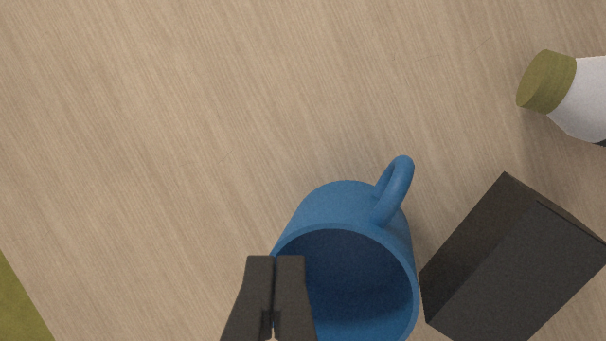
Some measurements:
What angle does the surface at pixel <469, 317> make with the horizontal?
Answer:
0°
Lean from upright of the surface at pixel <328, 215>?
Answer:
0°
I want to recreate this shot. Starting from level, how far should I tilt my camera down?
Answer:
71°
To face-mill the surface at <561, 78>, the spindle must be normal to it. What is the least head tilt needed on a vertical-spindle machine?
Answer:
12°
